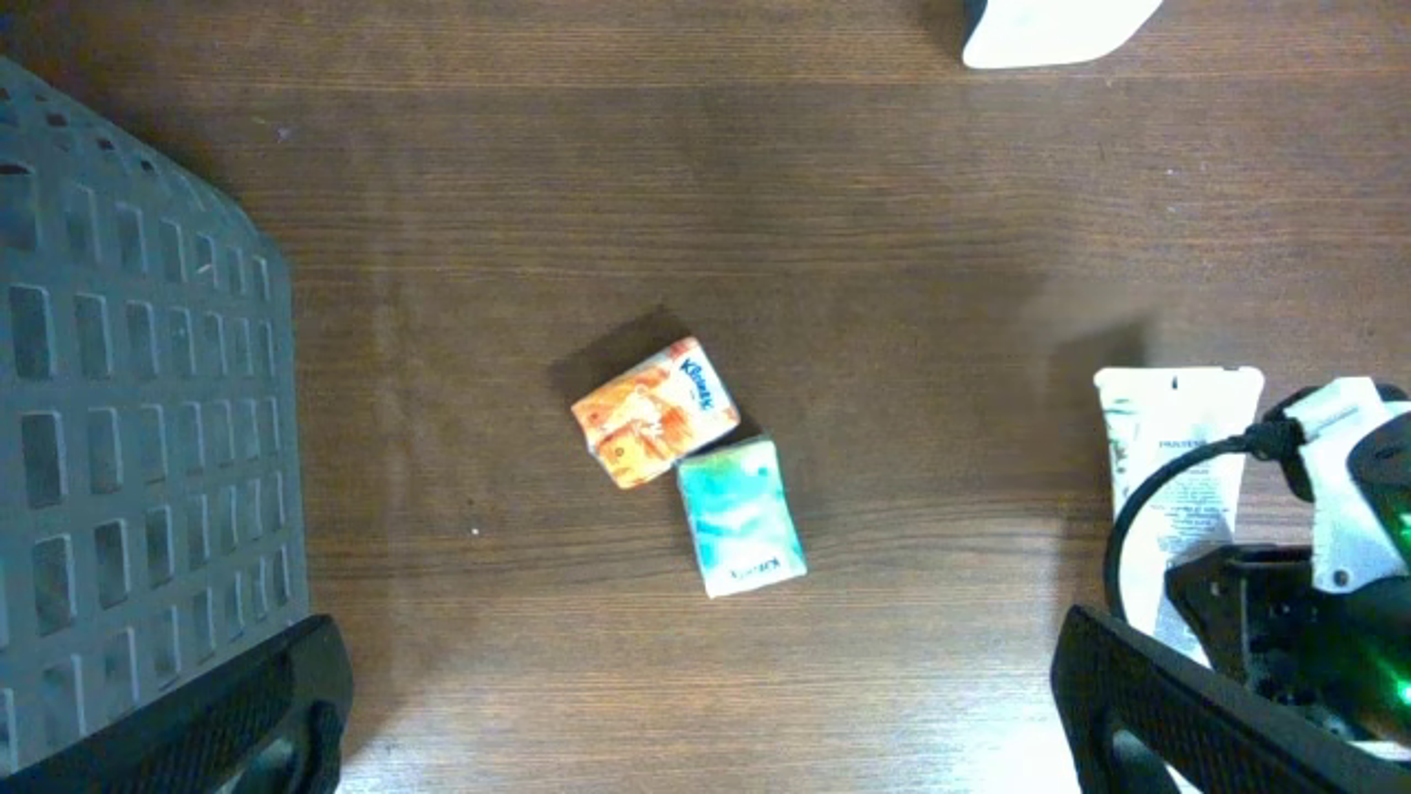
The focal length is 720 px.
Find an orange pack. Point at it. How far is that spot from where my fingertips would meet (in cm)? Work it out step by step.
Where the fingertips would meet: pixel (700, 652), depth ≈ 9.5 cm
Orange pack: pixel (658, 411), depth ≈ 37.5 cm
Ahead = object depth - fingertip depth = 37.5 - 9.5 = 28.0 cm
Right of the fingertips ≈ -2.5 cm
Down from the fingertips ≈ -2.7 cm
Total distance = √(ahead² + right² + down²) = √(28.0² + (-2.5)² + (-2.7)²) = 28.2 cm
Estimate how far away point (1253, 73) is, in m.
0.41
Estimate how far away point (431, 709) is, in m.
0.40
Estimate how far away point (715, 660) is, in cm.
40.4
